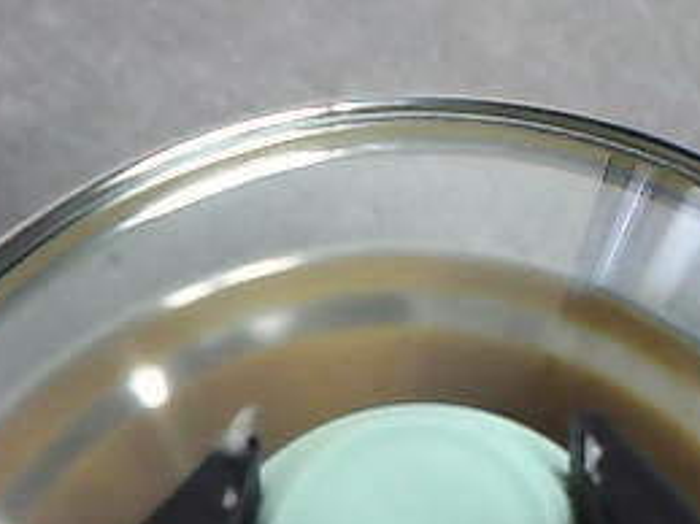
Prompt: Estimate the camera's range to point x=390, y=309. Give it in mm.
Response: 179 millimetres or so.

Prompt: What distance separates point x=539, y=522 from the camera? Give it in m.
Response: It's roughly 0.103 metres from the lens.

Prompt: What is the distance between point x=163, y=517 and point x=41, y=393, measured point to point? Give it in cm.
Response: Close to 7.2 centimetres.

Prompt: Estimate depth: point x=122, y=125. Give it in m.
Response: Around 0.410 metres.

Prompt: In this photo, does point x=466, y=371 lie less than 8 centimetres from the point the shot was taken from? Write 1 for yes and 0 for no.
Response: 0

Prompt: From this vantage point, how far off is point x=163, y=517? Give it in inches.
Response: Estimated at 4.0 inches.

